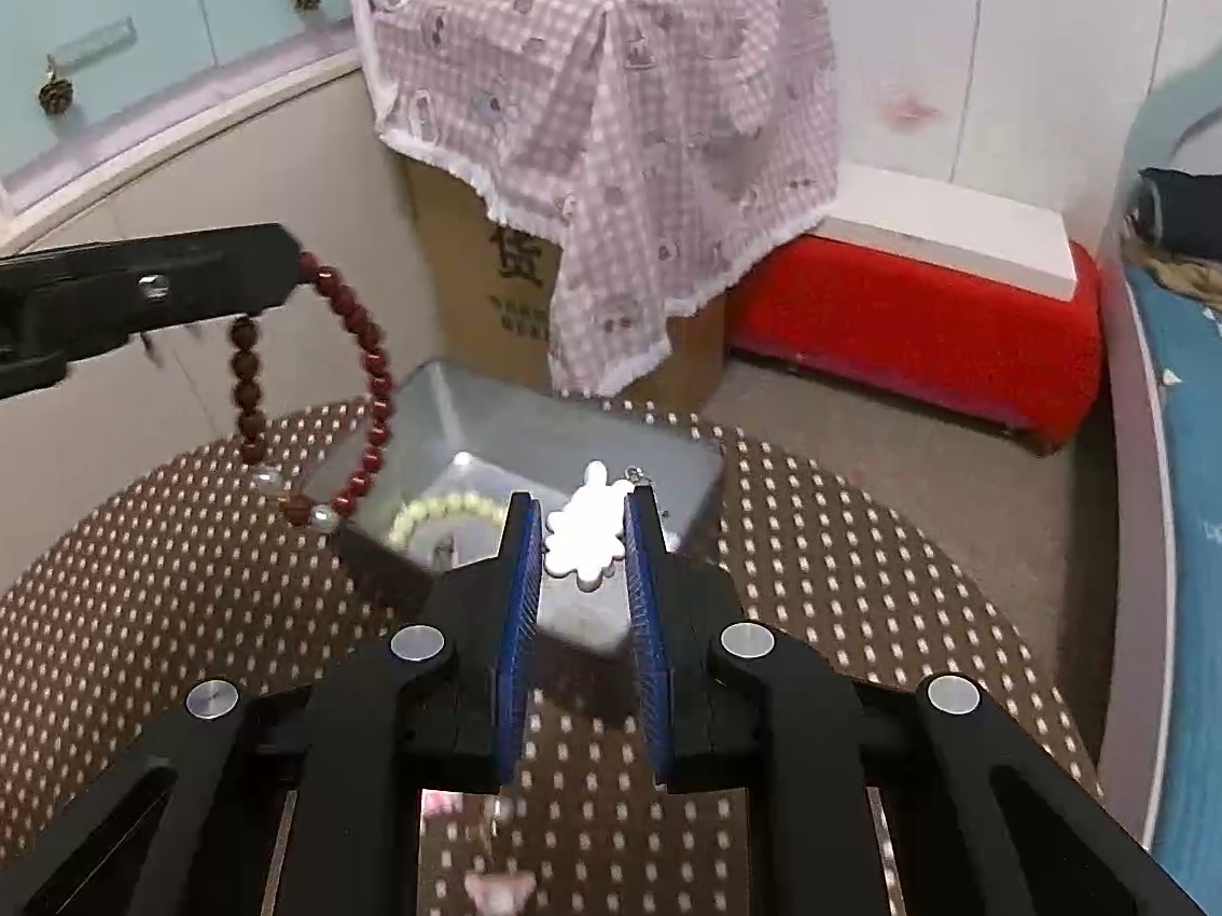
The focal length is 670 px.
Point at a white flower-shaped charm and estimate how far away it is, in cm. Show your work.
Location: (585, 537)
Edges: (559, 577), (622, 479)
Size in the image = sqrt((622 - 559)^2 + (577 - 479)^2) = 117 px
True size: about 2.3 cm
Distance = focal length * true size / size in the image = 670 * 2.3 / 117 = 13.2 cm
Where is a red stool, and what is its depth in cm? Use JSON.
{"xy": [980, 347], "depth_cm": 109.8}
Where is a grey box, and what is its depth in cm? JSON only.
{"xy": [466, 430], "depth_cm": 32.6}
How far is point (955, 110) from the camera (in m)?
1.187
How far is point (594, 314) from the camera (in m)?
0.853
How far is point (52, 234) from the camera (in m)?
0.623
